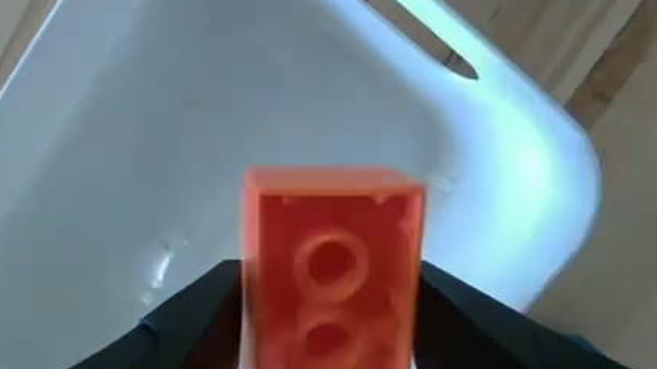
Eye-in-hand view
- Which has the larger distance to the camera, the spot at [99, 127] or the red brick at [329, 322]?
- The spot at [99, 127].
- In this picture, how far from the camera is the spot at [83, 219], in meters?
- Approximately 0.182m.
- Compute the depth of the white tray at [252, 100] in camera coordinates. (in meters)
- Approximately 0.182m.
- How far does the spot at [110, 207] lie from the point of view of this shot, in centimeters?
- Approximately 18.2cm.
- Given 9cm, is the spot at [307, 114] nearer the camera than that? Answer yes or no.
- No.
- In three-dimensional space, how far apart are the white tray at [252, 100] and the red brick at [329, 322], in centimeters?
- Approximately 11.3cm.
